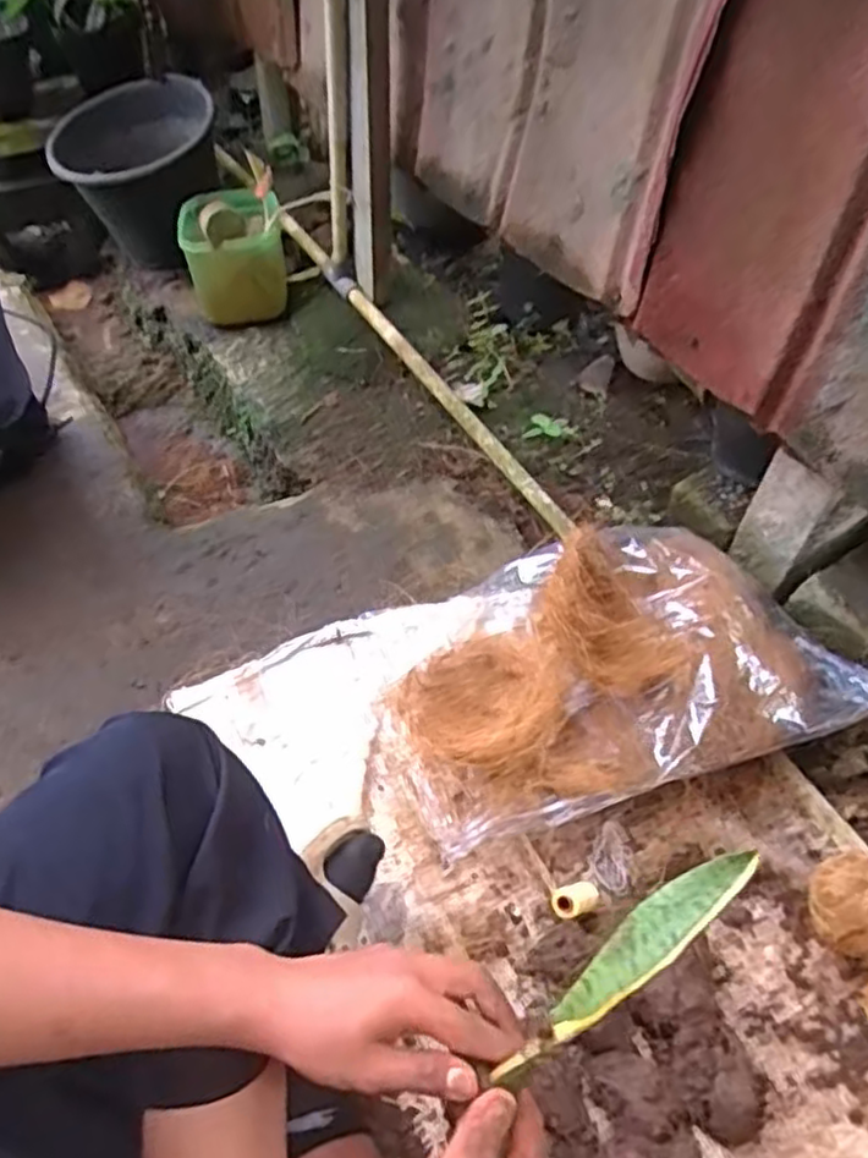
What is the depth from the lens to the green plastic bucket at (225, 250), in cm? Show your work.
Edge pixels: (232, 189), (232, 328)
Real size parallel to the image plane ≈ 22.5 cm
Size in pixels = 328 - 189 = 139 px
Focal length ≈ 810 px
Distance = focal length × real size / size in pixels = 810 × 22.5 / 139 = 131.1 cm
